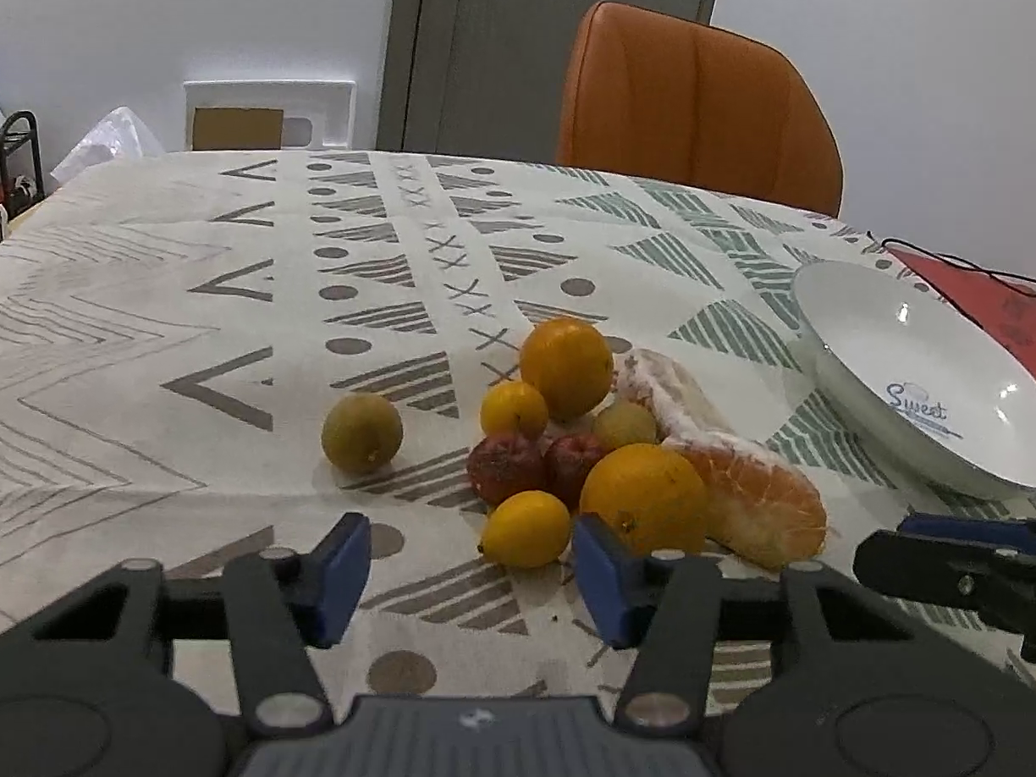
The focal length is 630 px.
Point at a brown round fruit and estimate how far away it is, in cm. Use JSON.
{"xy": [503, 463], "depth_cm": 20.4}
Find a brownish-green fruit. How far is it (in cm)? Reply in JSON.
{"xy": [361, 432], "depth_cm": 20.4}
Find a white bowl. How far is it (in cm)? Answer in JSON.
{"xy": [902, 364], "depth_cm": 33.4}
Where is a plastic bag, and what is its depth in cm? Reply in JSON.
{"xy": [122, 135], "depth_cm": 128.4}
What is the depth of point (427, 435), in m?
0.234
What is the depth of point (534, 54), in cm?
154.8
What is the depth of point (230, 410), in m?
0.221
